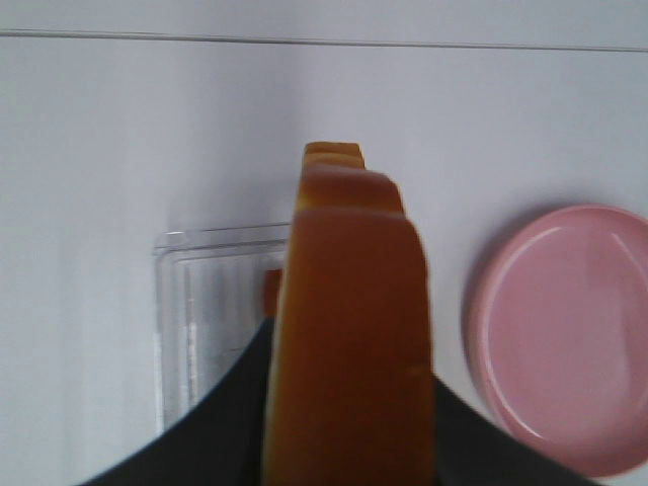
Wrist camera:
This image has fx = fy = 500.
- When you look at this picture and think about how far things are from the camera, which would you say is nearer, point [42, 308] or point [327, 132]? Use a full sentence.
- Looking at point [42, 308] and point [327, 132], what sits nearer the lens is point [42, 308].
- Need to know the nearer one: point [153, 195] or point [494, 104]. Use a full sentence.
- From the camera's viewpoint, the closer of point [153, 195] and point [494, 104] is point [153, 195].
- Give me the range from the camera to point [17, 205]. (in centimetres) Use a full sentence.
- Seen from the camera, point [17, 205] lies at a depth of 33.7 cm.
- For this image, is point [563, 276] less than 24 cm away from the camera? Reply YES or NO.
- NO
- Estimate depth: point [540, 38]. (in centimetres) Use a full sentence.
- Seen from the camera, point [540, 38] lies at a depth of 43.5 cm.
